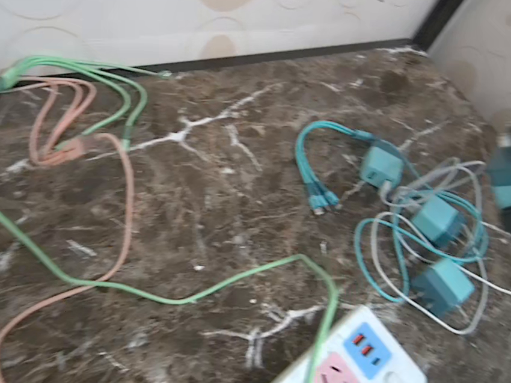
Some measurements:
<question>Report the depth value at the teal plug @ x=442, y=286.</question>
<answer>Estimated at 40.1 cm.</answer>
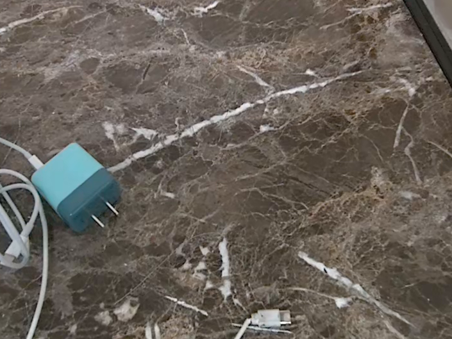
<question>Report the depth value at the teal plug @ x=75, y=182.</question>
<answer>Estimated at 29.3 cm.</answer>
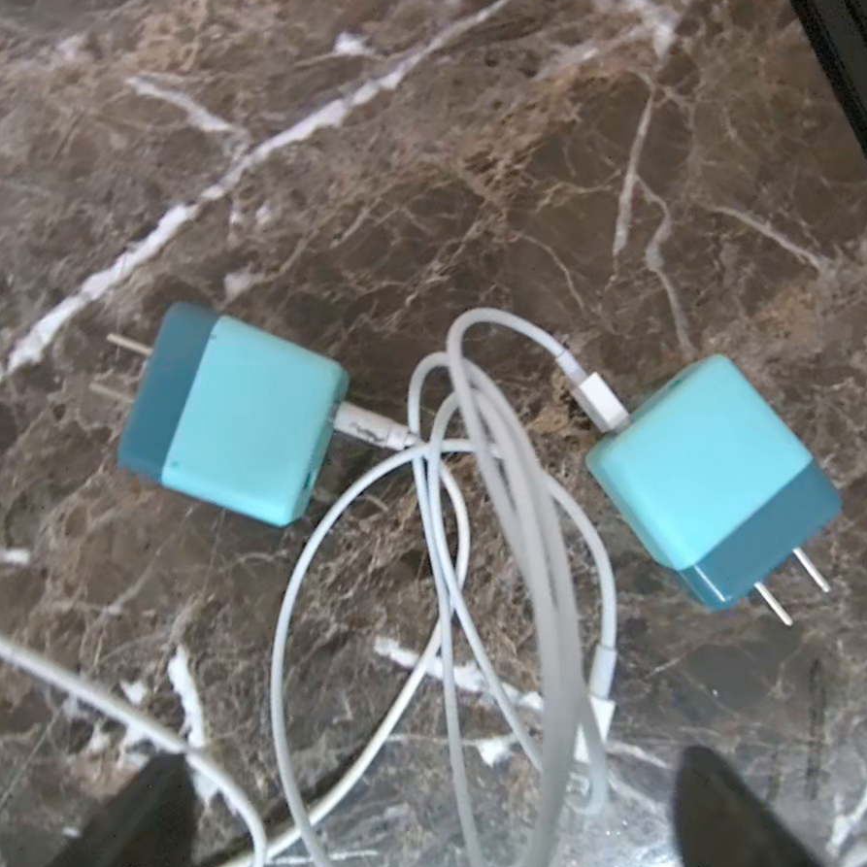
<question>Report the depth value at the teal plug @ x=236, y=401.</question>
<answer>Estimated at 15.8 cm.</answer>
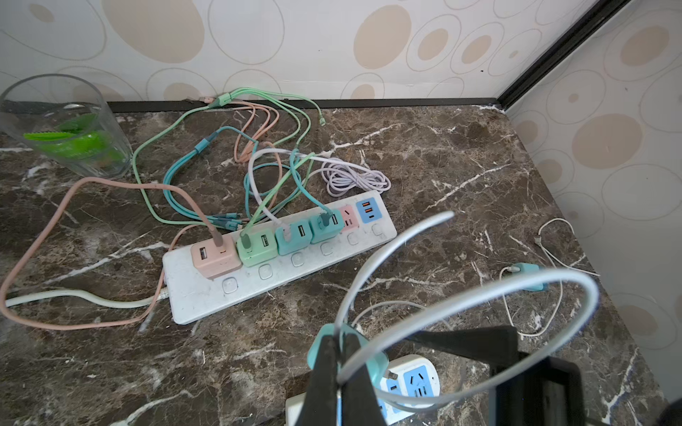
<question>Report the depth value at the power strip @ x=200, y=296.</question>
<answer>Estimated at 26.7 cm.</answer>
